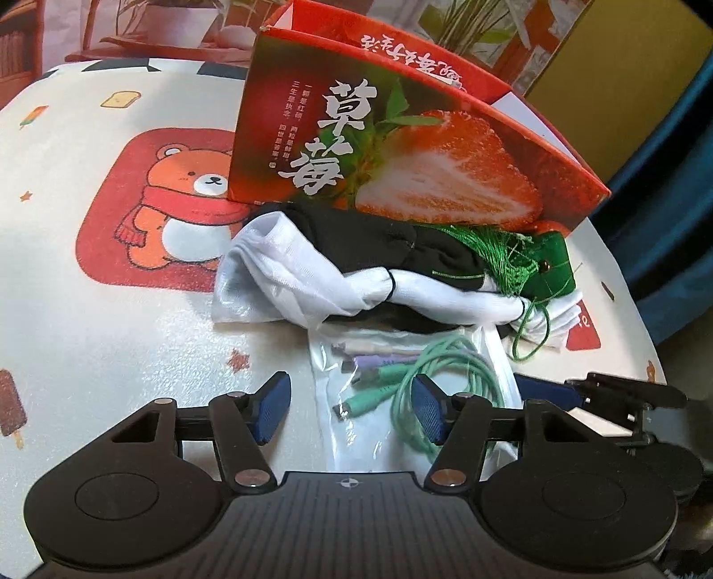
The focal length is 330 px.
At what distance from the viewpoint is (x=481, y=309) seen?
0.213m

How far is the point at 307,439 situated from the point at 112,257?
15.7 centimetres

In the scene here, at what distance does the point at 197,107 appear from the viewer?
0.910 ft

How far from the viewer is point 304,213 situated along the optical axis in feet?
0.585

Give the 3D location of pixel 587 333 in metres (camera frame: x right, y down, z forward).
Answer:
(0.272, 0.038, 0.309)

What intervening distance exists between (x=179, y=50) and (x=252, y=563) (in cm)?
69.9

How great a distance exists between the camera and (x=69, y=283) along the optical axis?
14.5cm

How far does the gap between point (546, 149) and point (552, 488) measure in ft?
0.741

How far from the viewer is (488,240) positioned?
216mm

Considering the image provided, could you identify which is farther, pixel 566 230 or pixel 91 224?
pixel 566 230

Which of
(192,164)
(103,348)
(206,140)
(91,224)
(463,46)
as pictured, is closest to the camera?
(103,348)

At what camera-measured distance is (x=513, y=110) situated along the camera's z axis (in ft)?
1.092

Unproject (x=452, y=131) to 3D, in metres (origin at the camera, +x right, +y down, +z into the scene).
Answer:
(0.065, -0.106, 0.183)

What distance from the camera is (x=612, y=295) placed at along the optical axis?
0.398 meters

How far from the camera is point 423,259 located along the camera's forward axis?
0.669 ft

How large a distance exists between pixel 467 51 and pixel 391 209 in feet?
1.745

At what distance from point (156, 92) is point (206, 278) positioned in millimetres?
274

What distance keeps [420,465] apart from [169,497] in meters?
0.148

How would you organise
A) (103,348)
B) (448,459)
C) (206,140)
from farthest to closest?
(206,140)
(103,348)
(448,459)

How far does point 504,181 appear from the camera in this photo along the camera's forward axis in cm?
21.7

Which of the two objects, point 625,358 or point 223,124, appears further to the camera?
point 625,358

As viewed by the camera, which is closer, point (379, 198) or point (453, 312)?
point (453, 312)

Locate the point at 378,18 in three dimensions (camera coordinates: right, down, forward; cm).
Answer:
(5.1, -50.9, 43.6)
